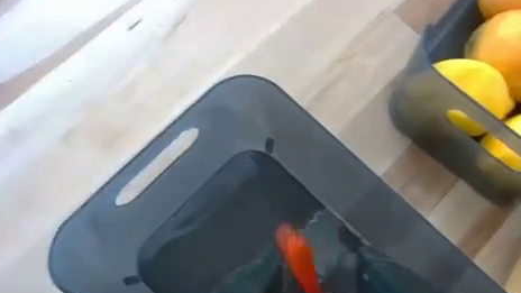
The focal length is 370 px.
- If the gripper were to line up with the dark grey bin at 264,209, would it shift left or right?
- left
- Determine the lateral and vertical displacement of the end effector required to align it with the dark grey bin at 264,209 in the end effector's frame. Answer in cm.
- left: 2.8 centimetres; down: 3.6 centimetres
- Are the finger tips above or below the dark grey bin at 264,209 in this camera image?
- below
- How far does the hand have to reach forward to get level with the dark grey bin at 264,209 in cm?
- 13.8 centimetres
